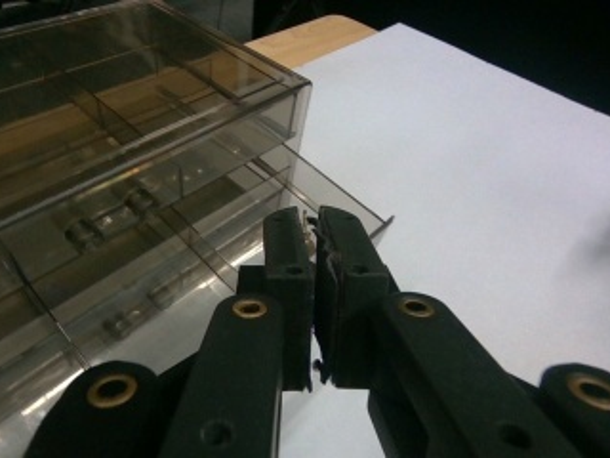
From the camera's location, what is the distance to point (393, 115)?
400mm

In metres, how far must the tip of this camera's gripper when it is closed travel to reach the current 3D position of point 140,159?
0.079

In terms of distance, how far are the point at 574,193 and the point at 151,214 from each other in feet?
1.159

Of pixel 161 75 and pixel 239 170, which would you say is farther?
pixel 161 75

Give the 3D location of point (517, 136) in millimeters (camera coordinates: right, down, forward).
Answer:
(202, -88, 412)

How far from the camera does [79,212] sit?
14.1cm

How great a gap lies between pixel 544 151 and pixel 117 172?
38.9 centimetres

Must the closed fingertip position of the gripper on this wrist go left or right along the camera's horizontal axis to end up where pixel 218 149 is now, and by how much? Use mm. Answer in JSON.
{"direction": "left", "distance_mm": 39}

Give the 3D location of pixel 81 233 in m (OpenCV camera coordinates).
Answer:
(-0.080, 0.002, 0.141)

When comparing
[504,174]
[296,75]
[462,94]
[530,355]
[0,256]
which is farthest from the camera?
[462,94]

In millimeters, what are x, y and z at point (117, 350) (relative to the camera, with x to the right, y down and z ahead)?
(-97, 63, 205)

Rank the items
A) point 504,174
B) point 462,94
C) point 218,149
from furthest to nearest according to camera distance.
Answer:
point 462,94 > point 504,174 > point 218,149

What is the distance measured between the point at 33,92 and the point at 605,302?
377 millimetres

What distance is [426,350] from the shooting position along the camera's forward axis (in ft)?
0.210

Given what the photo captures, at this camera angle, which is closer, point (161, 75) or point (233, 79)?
point (233, 79)

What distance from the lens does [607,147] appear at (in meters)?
0.425

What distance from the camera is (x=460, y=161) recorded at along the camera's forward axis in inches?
14.54

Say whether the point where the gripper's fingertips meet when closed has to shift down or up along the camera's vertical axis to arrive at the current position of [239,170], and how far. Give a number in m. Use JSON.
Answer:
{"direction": "up", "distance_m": 0.037}

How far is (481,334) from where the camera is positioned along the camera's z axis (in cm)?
25.4

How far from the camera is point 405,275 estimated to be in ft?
0.898

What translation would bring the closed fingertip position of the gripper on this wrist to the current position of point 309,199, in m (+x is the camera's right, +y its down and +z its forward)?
(0.003, -0.024, 0.122)

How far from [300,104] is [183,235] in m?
0.089

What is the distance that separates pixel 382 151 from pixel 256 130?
18.4 centimetres

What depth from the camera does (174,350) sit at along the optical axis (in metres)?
0.211

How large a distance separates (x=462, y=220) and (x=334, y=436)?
0.189 meters

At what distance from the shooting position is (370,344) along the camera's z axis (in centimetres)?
8.1

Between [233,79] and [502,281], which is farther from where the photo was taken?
[502,281]
